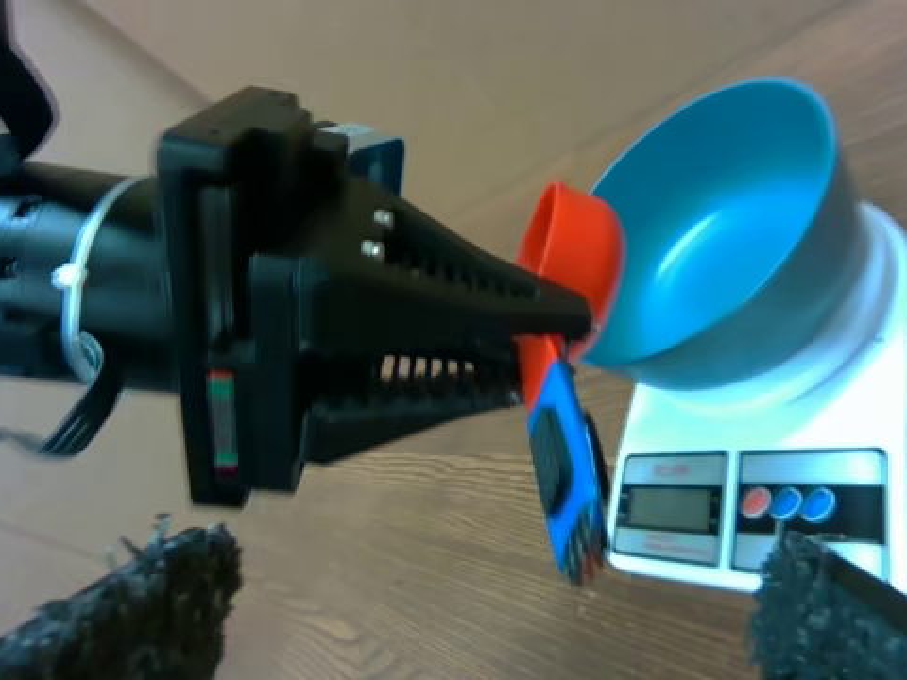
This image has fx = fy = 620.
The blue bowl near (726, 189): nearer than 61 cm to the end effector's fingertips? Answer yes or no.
Yes.
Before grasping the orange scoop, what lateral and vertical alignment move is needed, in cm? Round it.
2 cm to the right and 2 cm up.
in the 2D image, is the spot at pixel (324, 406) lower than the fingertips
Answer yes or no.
No.
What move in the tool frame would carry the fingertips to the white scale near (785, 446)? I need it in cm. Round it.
13 cm to the right, 9 cm down and 16 cm forward.
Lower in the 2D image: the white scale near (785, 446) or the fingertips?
The fingertips.
